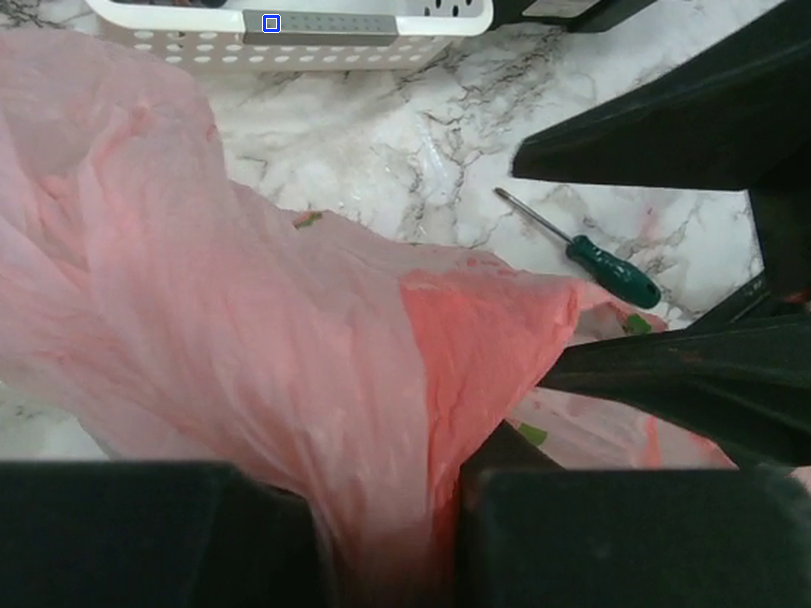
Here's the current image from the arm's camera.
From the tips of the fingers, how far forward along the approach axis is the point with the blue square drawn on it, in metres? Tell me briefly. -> 0.193 meters in the pointing direction.
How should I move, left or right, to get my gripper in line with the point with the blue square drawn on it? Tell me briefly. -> Left, as far as I can tell.
